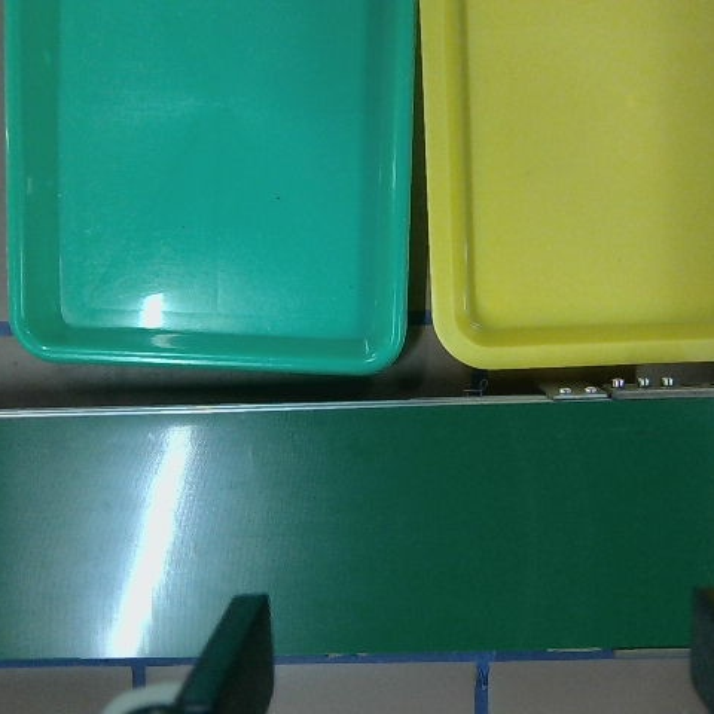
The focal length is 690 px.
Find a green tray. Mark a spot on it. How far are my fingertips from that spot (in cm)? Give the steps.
Where the fingertips would meet: at (477, 611), depth ≈ 16.0 cm
Green tray: at (208, 152), depth ≈ 44.7 cm
Forward = object depth - fingertip depth = 44.7 - 16.0 = 28.7 cm
Right of the fingertips ≈ -15.5 cm
Down from the fingertips ≈ -19.0 cm
Straight-line distance = sqrt(forward^2 + right^2 + down^2) = sqrt(28.7^2 + (-15.5)^2 + (-19.0)^2) = 37.7 cm
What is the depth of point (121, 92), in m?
0.443
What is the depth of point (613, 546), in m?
0.404
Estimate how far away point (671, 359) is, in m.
0.434
